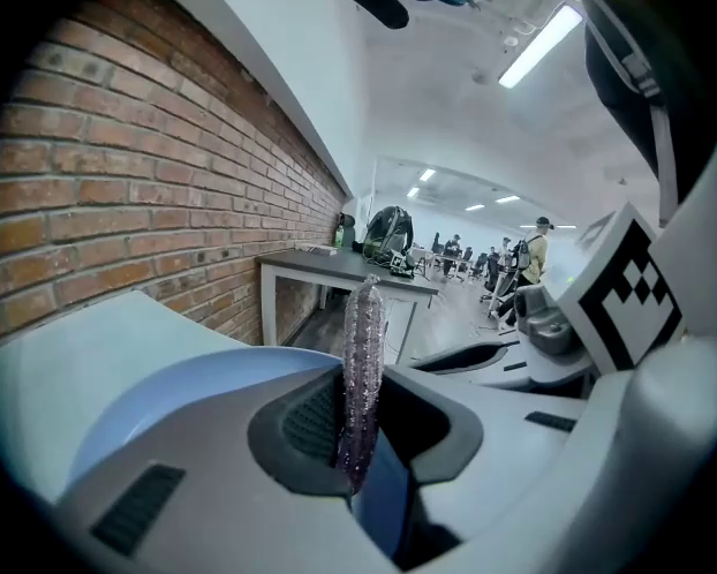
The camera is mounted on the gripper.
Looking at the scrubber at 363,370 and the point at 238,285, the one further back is the point at 238,285.
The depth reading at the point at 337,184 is 180.9 centimetres.
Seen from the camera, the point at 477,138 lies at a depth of 205.3 centimetres.
